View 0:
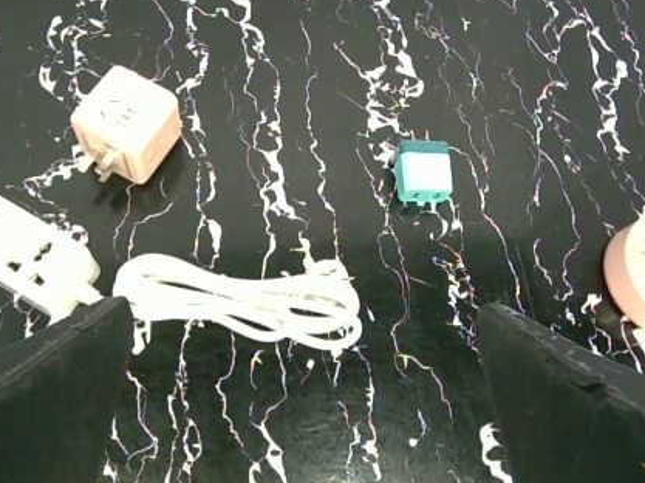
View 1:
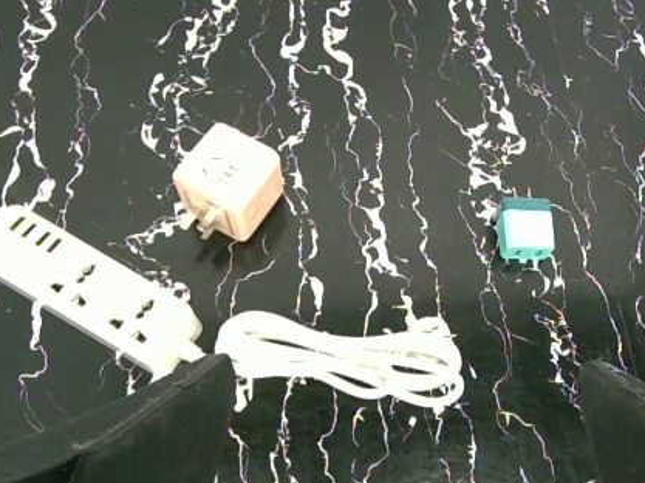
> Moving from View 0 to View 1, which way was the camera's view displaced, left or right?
left
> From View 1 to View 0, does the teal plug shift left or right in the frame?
left
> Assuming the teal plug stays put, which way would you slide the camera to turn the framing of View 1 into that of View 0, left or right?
right
